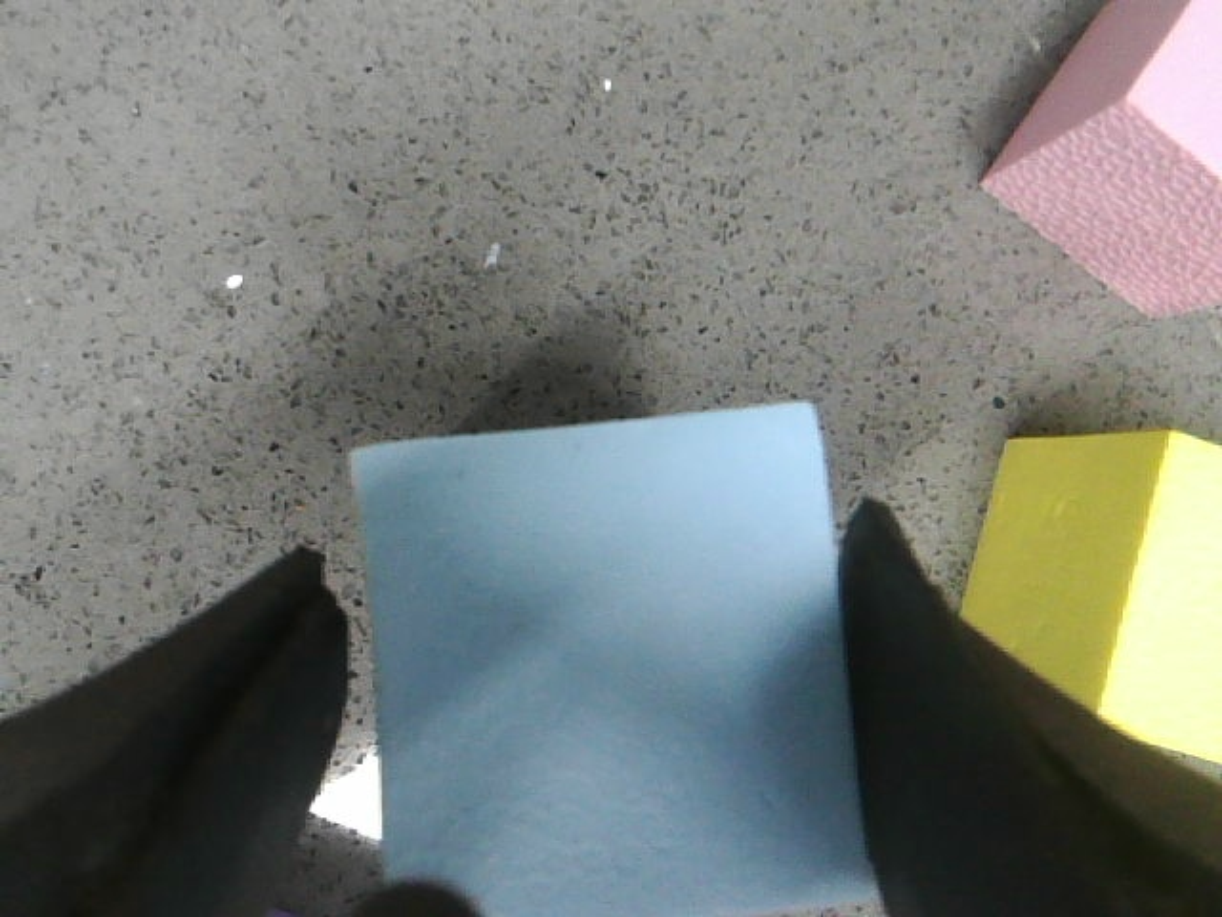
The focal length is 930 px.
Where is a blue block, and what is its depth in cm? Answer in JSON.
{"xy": [613, 688], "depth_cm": 11.1}
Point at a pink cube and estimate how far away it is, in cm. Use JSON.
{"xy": [1110, 167], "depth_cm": 21.0}
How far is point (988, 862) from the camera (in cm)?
8.1
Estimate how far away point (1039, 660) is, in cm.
20.2
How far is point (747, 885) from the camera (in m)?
0.109
